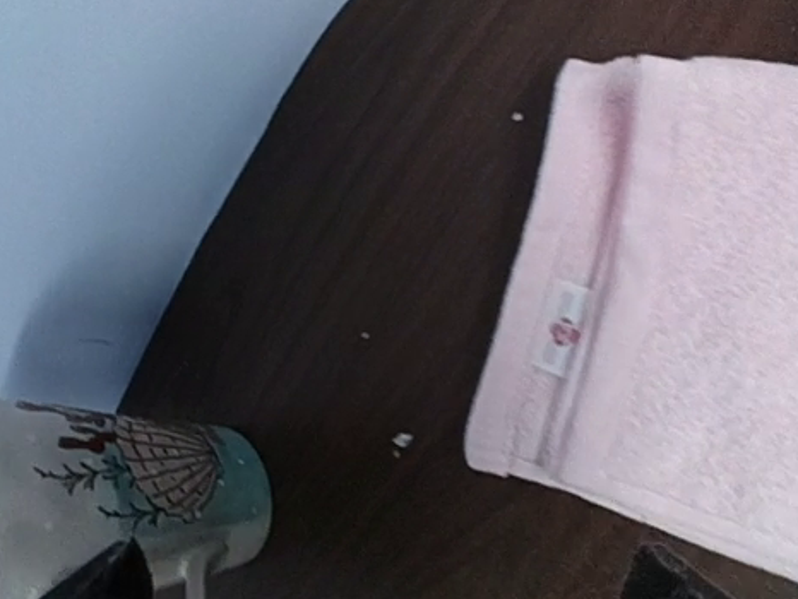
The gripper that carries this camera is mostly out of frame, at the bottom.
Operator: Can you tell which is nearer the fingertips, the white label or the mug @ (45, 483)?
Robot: white label
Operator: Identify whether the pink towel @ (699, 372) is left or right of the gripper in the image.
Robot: right
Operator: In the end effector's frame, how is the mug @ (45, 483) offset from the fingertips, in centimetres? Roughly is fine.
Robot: left 12, then down 4, then forward 6
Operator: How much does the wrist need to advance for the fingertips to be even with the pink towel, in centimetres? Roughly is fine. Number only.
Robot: 7
